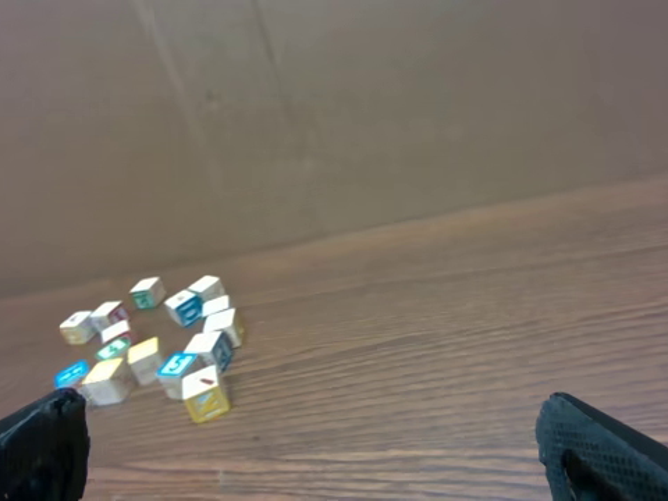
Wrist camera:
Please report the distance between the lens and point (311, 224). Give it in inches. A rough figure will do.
approximately 26 in
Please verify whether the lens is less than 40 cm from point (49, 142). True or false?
false
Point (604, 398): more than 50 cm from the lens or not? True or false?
false
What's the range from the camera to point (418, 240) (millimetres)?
approximately 570 mm
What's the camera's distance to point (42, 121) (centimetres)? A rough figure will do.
approximately 67 cm
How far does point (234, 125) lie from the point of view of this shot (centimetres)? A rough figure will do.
approximately 61 cm
